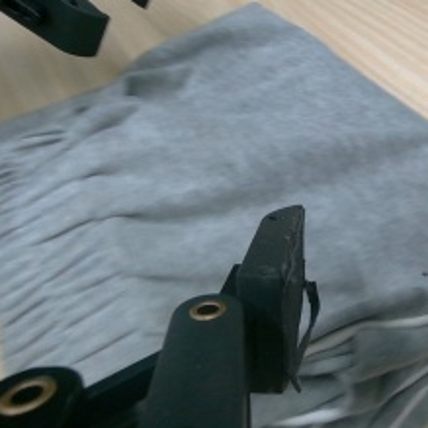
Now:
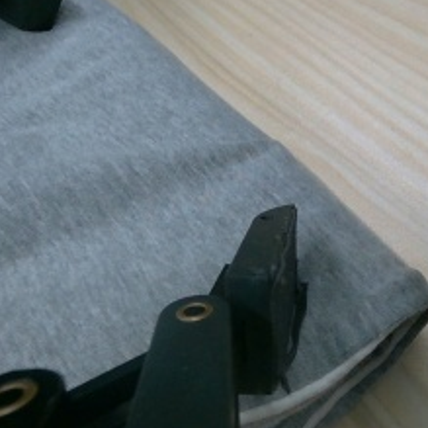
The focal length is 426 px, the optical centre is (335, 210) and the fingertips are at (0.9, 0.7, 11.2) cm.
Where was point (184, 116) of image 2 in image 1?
[377, 110]
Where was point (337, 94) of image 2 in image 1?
out of view
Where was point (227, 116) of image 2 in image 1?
[412, 112]
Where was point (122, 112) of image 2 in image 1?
[322, 105]
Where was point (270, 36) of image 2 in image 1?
[423, 59]
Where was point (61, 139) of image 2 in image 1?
[272, 124]
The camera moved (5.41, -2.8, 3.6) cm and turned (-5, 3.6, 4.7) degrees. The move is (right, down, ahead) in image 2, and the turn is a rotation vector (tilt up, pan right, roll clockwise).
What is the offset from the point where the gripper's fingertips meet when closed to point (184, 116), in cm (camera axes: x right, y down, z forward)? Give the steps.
Same point in image 1: (377, 110)
Lens distortion: small
With the camera's turn undone = (377, 110) rotated by (5, -3.6, -4.7) degrees = (341, 68)
Parallax in x = 341 - 184 = 157 px
Pixels from centre = 341 - 335 = 6 px
Depth = (focal length · move right - pixels from centre · move ahead) / parallax = (426 · 5.41 - 6 · 3.6) / 157 = (2304.66 - 21.6) / 157 = 2283.06 / 157 = 14.5 cm
Right of the camera = (x - centre x) · depth / focal length = (184 - 335) · 14.5 / 426 = -5.1 cm
Down from the camera = (y - centre y) · depth / focal length = (116 - 210) · 14.5 / 426 = -3.2 cm
Offset = (right, down, depth) - fingertips = (-5.1, -3.2, 14.5) - (0.9, 0.7, 11.2) = (-6.0, -3.9, 3.3) cm
Between the fingers? no
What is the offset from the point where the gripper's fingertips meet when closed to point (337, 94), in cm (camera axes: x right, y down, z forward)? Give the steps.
Same point in image 1: out of view, so can't triangulate
Depth by eye ≈ 17.3 cm
Right of the camera = (x - centre x) · depth / focal length = (337 - 335) · 17.3 / 426 = 0.1 cm
Down from the camera = (y - centre y) · depth / focal length = (94 - 210) · 17.3 / 426 = -4.7 cm
Offset = (right, down, depth) - fingertips = (0.1, -4.7, 17.3) - (0.9, 0.7, 11.2) = (-0.8, -5.4, 6.1) cm
Between the fingers? no
